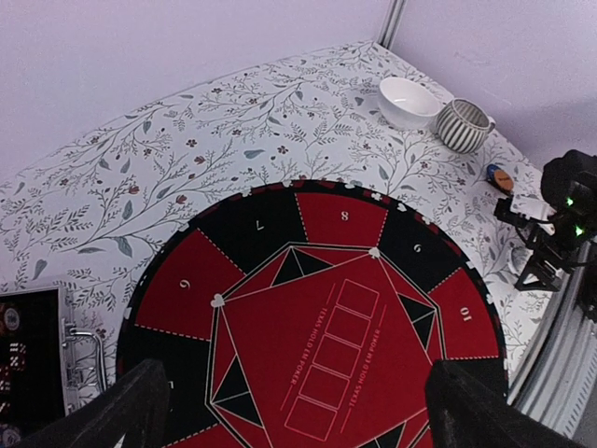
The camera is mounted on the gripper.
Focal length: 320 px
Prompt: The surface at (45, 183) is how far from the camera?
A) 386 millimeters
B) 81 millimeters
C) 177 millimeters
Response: A)

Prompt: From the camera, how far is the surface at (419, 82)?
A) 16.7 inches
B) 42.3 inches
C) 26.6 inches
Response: C)

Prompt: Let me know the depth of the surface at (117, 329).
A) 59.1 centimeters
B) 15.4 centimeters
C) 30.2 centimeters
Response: C)

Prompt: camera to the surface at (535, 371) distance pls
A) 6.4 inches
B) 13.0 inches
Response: B)

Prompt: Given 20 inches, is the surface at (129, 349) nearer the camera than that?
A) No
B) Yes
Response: B)

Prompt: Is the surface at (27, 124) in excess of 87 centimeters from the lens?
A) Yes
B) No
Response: B)

